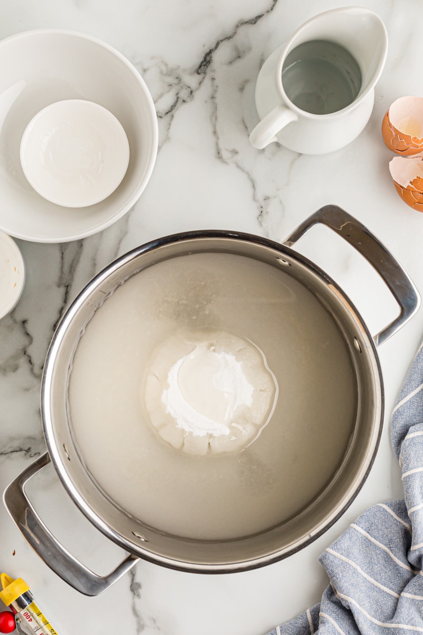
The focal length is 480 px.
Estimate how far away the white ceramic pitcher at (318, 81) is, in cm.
55.9
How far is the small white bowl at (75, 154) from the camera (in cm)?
60.2
